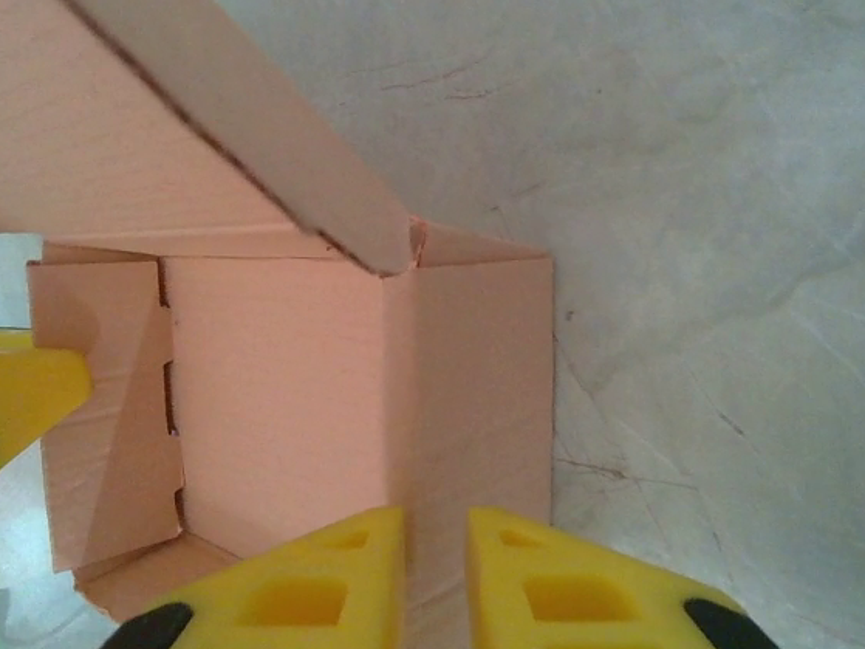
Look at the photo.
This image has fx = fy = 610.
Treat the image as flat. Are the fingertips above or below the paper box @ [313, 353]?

below

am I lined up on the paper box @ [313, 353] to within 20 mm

no

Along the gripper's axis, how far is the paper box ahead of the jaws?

around 72 mm

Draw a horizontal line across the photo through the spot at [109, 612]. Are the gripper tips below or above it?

above

